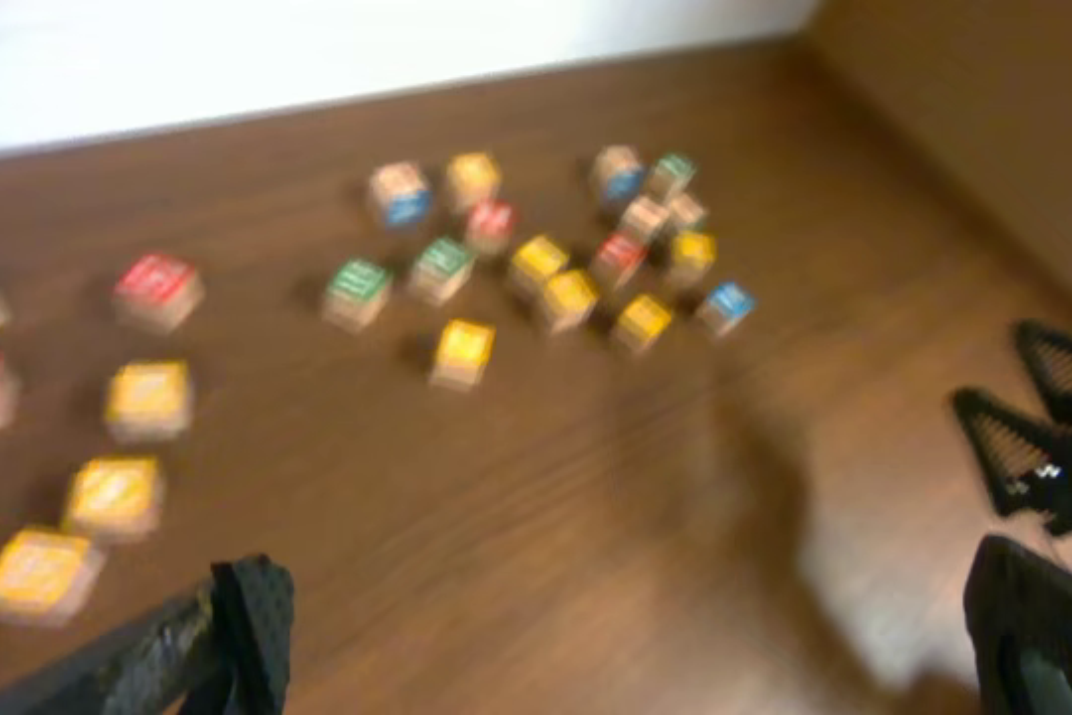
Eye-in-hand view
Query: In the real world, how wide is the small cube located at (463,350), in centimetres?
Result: around 3.4 cm
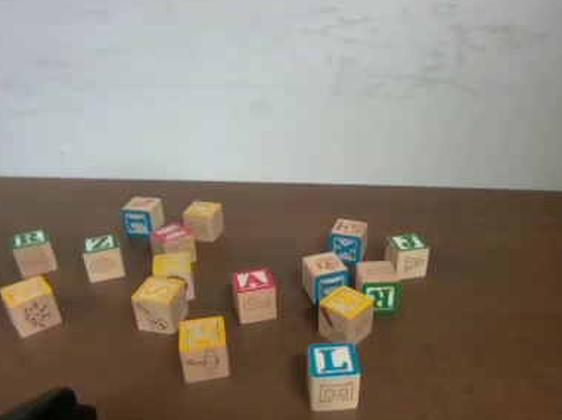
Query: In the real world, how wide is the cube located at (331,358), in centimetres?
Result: around 3.1 cm
